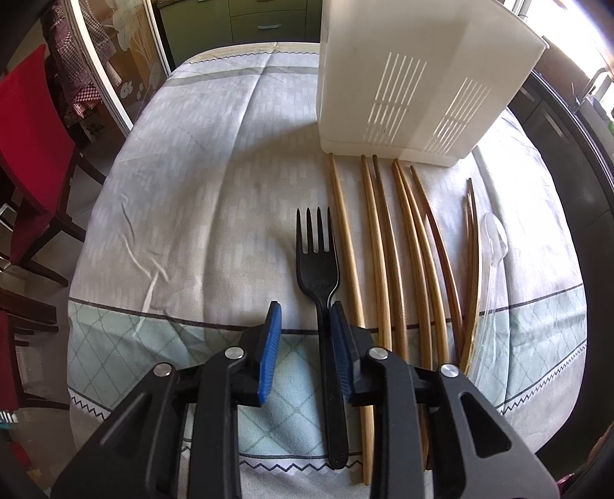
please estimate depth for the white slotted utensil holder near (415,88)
10.6 cm.
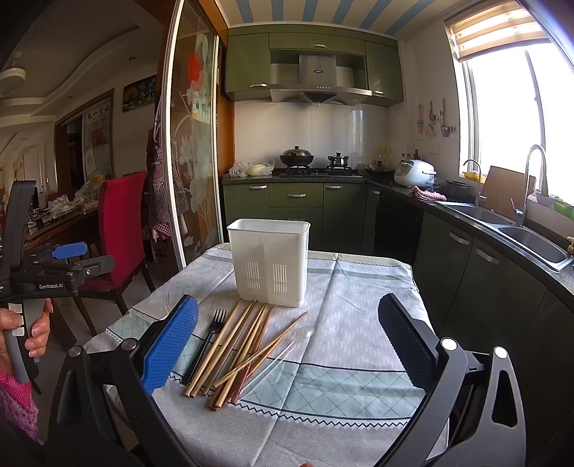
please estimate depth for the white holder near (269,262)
38.9 cm.
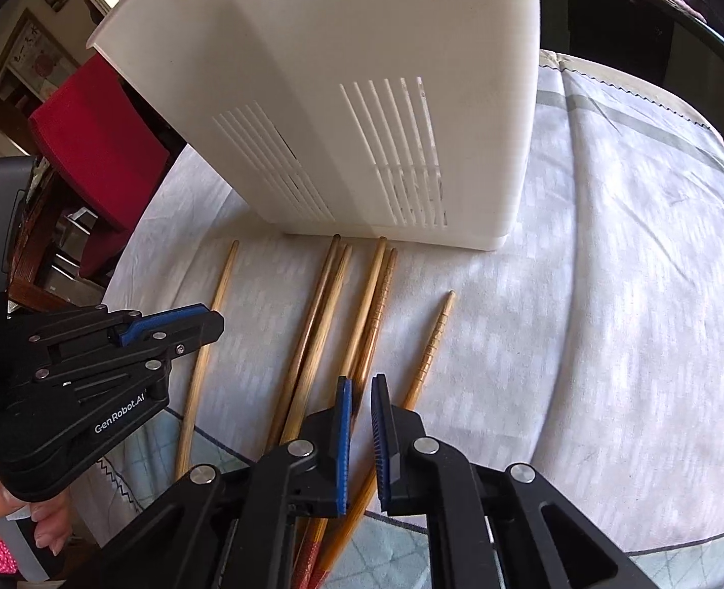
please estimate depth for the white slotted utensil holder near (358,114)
8.3 cm.
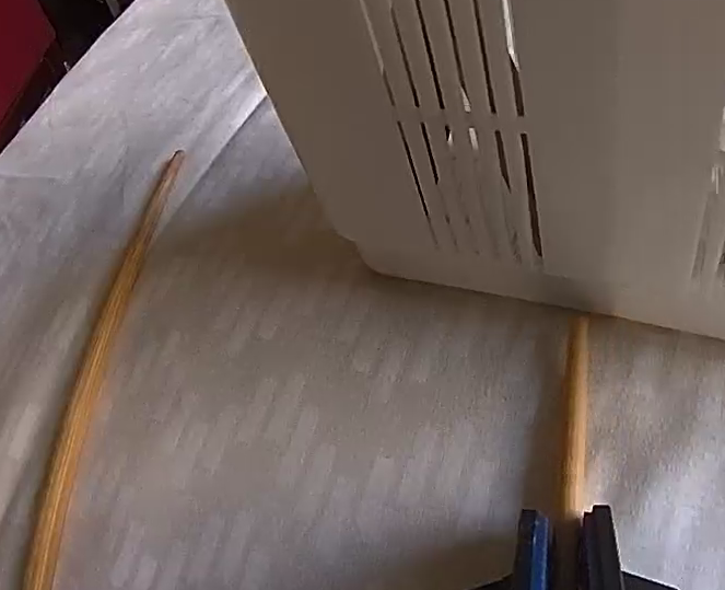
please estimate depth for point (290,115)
12.6 cm.
